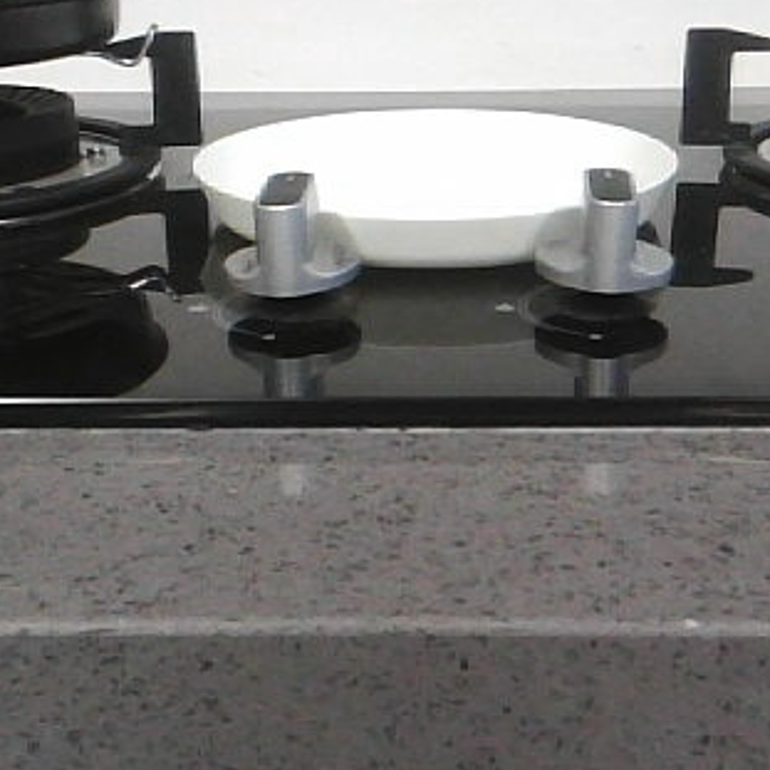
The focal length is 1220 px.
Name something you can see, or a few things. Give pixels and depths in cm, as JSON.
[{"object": "white round plate", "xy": [523, 167], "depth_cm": 53.7}, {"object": "black glass cooktop", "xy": [372, 261], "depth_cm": 39.7}]
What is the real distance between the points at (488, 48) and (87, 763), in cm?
62.2
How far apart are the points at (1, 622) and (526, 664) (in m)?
0.102
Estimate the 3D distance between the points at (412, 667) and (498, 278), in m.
0.192
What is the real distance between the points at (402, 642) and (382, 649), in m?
0.004
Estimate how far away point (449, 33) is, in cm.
77.4
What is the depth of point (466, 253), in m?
0.393
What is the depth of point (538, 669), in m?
0.235
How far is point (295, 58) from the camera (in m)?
0.782
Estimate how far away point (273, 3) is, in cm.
77.0
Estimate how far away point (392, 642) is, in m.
0.234
